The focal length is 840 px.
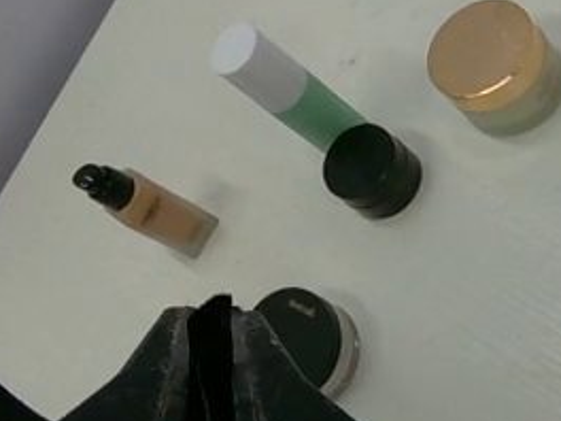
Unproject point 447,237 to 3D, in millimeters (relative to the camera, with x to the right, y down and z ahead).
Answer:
(86, 14, 445)

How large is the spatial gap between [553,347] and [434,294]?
2.65 inches

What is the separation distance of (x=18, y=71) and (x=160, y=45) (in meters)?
0.15

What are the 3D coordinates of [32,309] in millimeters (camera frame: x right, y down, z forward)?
(-191, 76, 631)

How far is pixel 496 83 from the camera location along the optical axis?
407mm

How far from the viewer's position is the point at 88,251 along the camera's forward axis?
0.62 meters

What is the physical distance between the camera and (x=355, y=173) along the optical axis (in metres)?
0.45

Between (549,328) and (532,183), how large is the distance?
2.94 inches

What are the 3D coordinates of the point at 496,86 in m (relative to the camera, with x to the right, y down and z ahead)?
(0.102, -0.059, 0.407)

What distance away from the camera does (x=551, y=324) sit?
1.297 ft

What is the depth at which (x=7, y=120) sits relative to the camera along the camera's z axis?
2.413ft

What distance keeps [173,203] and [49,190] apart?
0.20 metres

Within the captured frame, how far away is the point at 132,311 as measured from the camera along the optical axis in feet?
1.85

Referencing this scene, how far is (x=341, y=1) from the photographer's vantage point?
0.56 m

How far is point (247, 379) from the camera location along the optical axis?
0.337 ft

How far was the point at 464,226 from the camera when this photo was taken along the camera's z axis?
17.38 inches

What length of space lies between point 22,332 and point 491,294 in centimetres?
37.2
